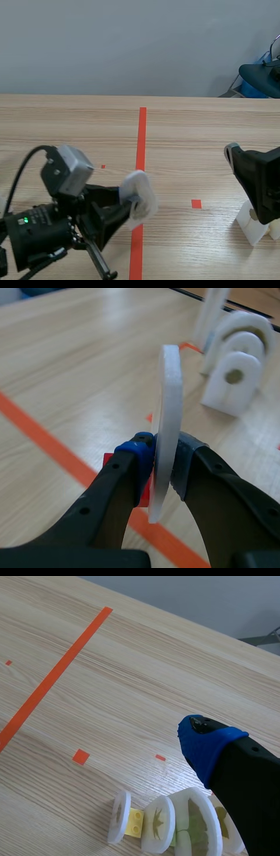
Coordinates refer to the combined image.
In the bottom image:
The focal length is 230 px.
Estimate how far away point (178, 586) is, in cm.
112.6
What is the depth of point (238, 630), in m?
1.413
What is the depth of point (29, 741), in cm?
34.2
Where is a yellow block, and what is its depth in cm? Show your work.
Location: (136, 821)
Endpoints: (132, 836), (138, 809)
Span in the image = √((138 - 132)² + (836 - 809)²) = 28 px
Actual span ≈ 3.4 cm
Depth = focal length · actual span / span in the image = 230 · 3.4 / 28 = 27.9 cm
